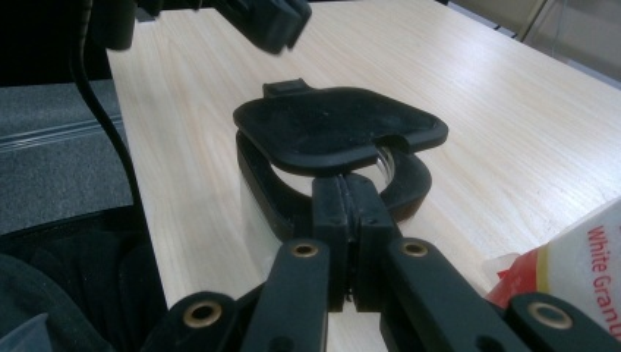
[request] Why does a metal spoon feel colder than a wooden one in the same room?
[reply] Metal conducts heat away from your hand faster than wood does.
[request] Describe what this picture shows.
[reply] A black gripper is reaching toward a black object with a rounded opening and a flat top on a table, with part of a printed packet at the right.
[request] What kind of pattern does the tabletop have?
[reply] Light wood grain
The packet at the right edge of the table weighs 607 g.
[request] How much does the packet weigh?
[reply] 607 g
[request] How far is it from the point at (410, 192) over to the point at (445, 239) (centimetres)?
[reply] 12.2 centimetres
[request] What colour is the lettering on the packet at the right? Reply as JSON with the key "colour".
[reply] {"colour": "red"}
